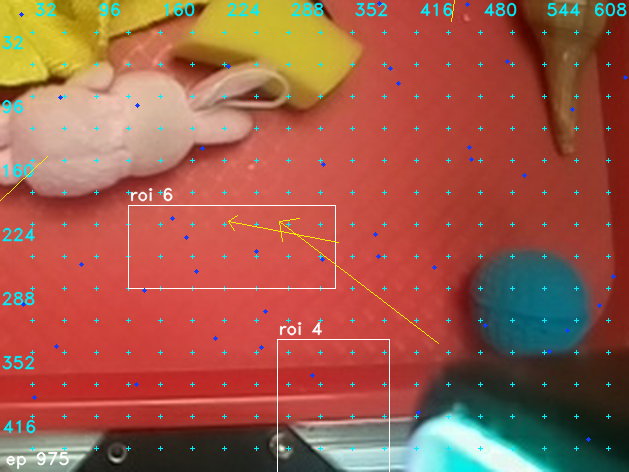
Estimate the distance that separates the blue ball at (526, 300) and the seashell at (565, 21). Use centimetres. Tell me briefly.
Around 10.7cm, point to point.
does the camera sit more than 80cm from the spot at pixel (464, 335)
Nope
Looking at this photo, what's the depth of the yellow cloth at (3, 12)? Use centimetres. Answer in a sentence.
The depth is 25.7cm.
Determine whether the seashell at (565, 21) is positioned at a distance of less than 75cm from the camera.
Yep
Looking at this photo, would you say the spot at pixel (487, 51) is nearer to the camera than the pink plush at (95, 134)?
Nope
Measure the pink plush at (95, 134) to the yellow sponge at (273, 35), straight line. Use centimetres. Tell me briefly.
Somewhere around 7.3cm.
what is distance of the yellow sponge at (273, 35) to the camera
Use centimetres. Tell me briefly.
Somewhere near 26.8cm.
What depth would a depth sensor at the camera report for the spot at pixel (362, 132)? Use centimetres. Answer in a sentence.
It's about 30.7cm away.
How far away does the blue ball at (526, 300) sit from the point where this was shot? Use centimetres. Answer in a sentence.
Its depth is about 28.3cm.
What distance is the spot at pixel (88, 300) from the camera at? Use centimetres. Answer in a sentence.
It's 27.9cm away.
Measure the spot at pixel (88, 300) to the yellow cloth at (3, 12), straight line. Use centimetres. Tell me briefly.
Estimated: 11.2cm.
